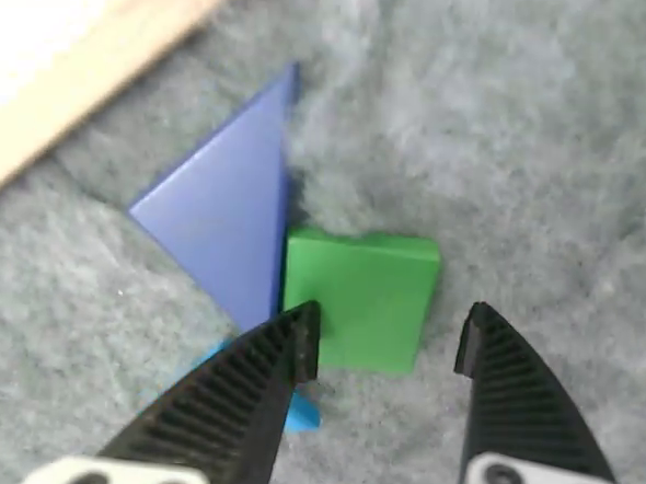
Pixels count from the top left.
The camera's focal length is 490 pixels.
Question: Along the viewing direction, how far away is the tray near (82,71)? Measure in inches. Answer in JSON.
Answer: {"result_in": 3.8}

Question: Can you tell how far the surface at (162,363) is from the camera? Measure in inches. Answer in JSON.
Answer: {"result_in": 5.3}

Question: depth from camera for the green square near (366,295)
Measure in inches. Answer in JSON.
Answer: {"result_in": 4.6}

